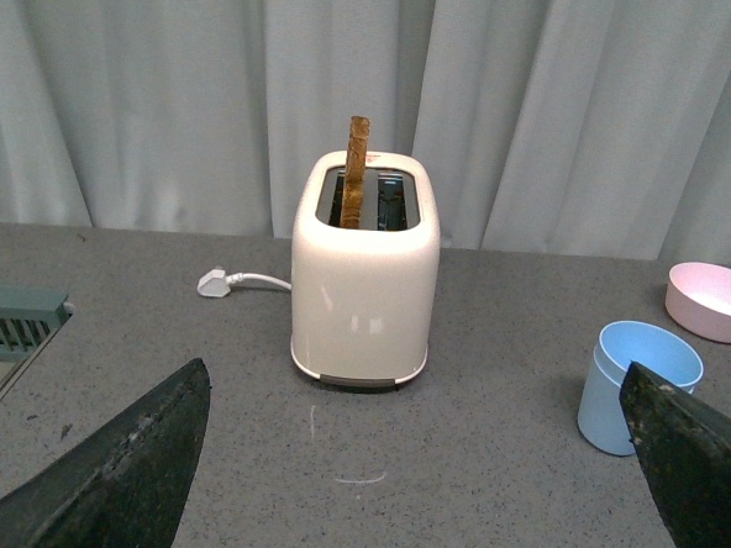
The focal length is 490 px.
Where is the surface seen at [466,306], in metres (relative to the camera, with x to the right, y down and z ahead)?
(0.123, 0.040, 0.601)

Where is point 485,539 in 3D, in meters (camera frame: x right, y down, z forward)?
(0.088, 0.195, 0.353)

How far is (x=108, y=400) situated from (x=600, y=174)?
64.0cm

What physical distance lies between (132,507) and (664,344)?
1.483 feet

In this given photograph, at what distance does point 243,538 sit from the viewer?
34.5 centimetres

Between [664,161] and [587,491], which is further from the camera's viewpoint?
[664,161]

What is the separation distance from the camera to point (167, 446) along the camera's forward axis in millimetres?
80

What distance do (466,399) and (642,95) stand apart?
1.417 ft

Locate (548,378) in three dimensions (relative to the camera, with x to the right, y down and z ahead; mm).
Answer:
(188, 107, 500)

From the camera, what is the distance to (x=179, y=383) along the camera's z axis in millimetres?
87

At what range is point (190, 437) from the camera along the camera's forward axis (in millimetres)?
89

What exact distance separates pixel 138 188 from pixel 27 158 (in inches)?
5.59

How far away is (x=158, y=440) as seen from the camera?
0.077 meters

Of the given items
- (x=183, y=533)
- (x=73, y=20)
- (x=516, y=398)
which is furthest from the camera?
(x=73, y=20)

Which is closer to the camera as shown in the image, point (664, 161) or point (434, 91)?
point (434, 91)

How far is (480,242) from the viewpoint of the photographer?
2.379 feet

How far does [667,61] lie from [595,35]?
9.5 cm

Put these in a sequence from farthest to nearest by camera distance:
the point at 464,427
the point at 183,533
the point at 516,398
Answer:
the point at 516,398
the point at 464,427
the point at 183,533

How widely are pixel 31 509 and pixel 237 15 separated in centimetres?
62.9

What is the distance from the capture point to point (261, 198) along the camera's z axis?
2.307ft

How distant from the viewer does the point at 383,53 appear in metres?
0.588

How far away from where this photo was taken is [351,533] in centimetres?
35.2
